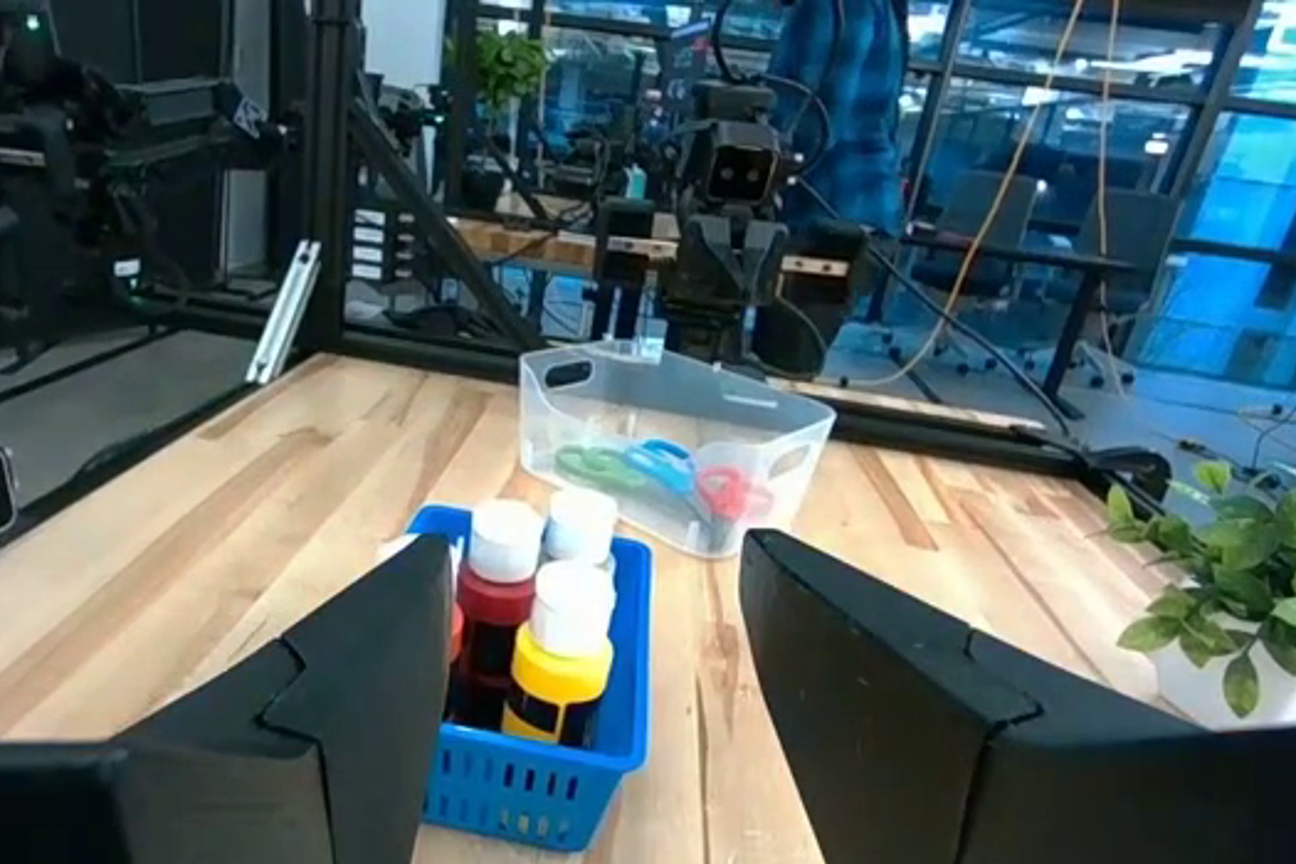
[INFO] the bottle at (561, 662) z distance from camera (mm): 265
[INFO] the white cap at (507, 522) z distance from camera (mm): 301
[INFO] estimated width of the white cap at (507, 522) (mm): 26
